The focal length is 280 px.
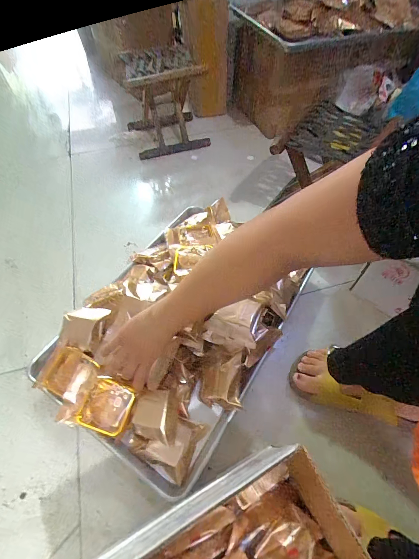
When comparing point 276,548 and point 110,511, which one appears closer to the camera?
point 276,548

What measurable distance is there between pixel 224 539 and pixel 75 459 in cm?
34.3

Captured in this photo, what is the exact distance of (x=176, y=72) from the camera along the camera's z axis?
95.3cm

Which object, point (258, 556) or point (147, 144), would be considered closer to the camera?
point (258, 556)

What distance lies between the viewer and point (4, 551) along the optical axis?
1.513ft

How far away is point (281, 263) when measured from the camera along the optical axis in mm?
302

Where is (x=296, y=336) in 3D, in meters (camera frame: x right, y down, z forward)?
(0.218, 0.143, 0.704)

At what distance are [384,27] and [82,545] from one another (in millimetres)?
1384

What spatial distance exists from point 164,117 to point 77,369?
0.929 m

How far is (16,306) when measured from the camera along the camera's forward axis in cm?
73.1

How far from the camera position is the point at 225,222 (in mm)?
751

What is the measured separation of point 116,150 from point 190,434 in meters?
0.976

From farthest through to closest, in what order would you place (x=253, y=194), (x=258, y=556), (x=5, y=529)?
(x=253, y=194), (x=5, y=529), (x=258, y=556)

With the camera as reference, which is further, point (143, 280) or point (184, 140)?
point (184, 140)

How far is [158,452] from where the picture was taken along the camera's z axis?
0.511m

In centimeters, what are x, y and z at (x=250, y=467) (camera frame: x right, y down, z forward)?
(5.1, 23.2, 34.6)

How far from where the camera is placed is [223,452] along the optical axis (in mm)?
539

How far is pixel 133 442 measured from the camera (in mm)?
522

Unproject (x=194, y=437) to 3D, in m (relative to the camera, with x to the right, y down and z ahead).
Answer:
(-0.029, 0.302, 0.537)

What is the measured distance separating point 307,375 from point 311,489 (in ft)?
0.762

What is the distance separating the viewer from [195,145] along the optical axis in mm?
1081

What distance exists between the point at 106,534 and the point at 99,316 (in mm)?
376

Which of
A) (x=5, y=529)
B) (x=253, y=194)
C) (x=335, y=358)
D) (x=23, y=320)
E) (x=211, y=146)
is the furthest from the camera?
(x=211, y=146)
